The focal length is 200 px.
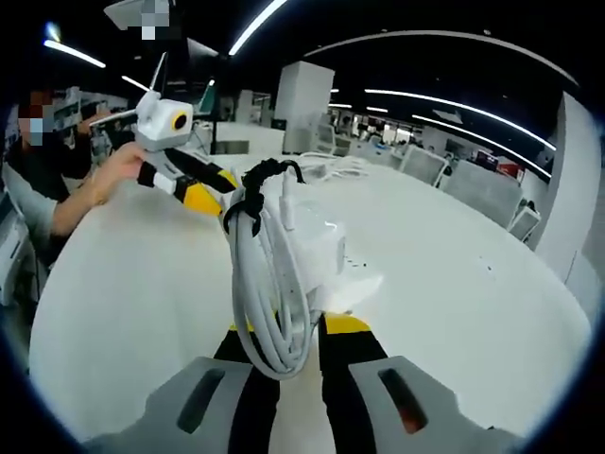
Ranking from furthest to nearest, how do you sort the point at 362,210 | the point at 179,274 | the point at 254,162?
the point at 254,162
the point at 362,210
the point at 179,274

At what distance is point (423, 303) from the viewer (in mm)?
163

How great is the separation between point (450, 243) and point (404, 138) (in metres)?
5.12

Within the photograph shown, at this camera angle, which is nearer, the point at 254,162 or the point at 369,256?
the point at 369,256

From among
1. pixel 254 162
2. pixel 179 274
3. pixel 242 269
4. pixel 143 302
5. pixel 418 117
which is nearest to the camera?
pixel 242 269

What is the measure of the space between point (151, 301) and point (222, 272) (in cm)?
7.2

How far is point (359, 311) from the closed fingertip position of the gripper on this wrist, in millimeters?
46

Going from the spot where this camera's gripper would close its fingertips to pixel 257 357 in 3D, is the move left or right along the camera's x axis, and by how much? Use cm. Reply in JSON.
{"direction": "left", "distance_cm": 2.8}

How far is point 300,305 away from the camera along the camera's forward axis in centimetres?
9.4

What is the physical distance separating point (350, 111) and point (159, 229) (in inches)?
229.99

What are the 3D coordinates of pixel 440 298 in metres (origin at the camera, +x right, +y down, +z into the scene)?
(0.152, 0.079, 0.169)

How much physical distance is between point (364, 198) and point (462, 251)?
23.2cm

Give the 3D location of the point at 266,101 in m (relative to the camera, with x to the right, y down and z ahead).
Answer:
(-0.972, -3.425, 4.692)

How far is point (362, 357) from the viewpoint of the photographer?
0.06 meters

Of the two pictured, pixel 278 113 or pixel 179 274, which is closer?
pixel 179 274

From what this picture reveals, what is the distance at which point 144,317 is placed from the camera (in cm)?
10.6

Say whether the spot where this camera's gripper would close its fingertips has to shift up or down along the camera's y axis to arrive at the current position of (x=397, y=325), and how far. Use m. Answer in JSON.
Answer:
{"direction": "down", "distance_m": 0.028}

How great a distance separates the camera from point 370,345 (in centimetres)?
7.0

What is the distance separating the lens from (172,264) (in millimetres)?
163

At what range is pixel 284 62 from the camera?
382.5cm

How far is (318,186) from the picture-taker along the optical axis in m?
0.42

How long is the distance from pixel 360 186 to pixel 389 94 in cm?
500.8

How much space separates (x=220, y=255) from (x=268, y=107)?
5663 mm

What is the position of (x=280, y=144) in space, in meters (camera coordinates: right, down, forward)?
(-0.234, -0.908, 2.084)

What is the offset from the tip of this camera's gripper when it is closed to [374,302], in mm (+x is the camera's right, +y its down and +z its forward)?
(54, 13, 34)

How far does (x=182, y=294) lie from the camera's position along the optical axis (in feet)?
0.45

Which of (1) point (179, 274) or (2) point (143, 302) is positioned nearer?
(2) point (143, 302)
